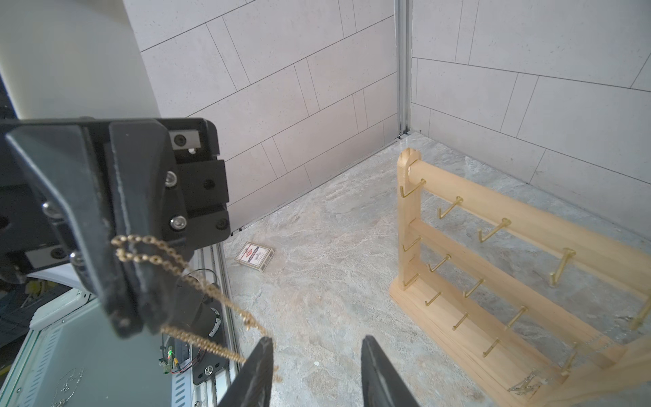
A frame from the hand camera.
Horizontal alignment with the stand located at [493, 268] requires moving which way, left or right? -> The stand located at [493, 268] is positioned to the gripper's right.
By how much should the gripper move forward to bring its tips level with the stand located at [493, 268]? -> The forward offset of the stand located at [493, 268] from the gripper's fingertips along the approach axis is 13.7 centimetres.
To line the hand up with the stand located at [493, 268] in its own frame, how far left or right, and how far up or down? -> To center the stand located at [493, 268] on the tool axis, the gripper moves 19.3 centimetres right and 7.1 centimetres down.
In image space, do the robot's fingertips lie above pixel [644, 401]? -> Yes.
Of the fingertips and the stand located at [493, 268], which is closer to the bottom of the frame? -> The fingertips are closer to the bottom edge than the stand located at [493, 268].
